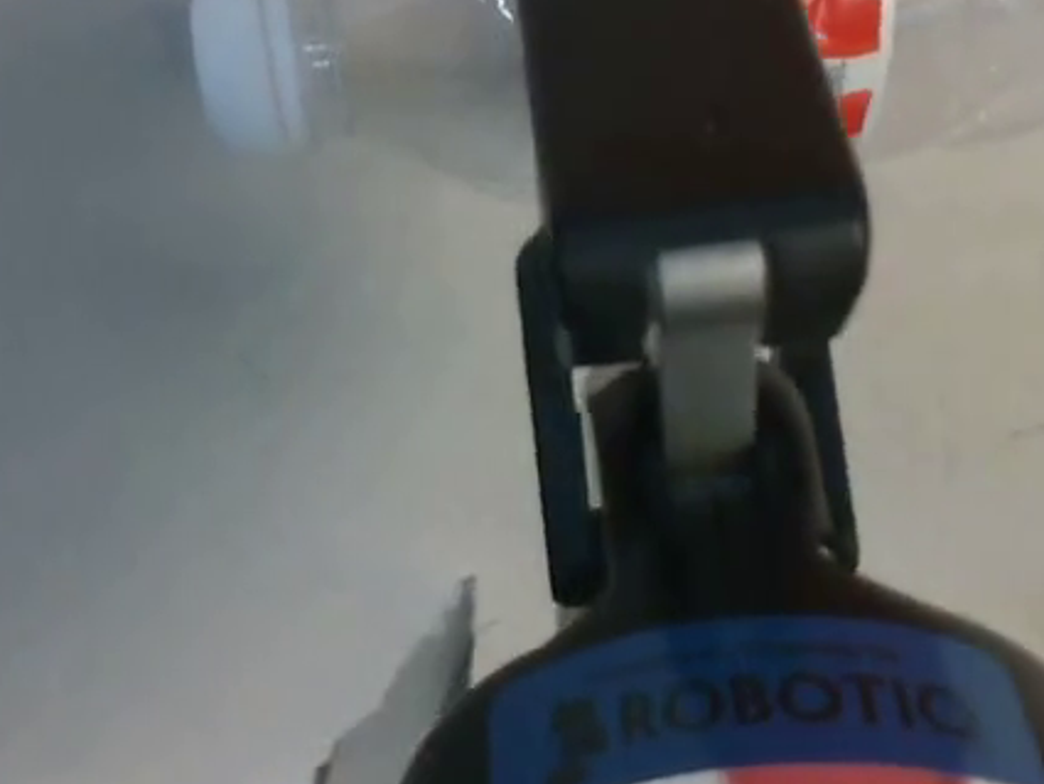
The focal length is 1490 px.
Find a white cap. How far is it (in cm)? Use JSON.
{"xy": [241, 18], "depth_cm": 27.1}
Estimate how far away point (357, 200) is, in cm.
34.8
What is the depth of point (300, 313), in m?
0.368
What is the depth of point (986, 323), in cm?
40.3
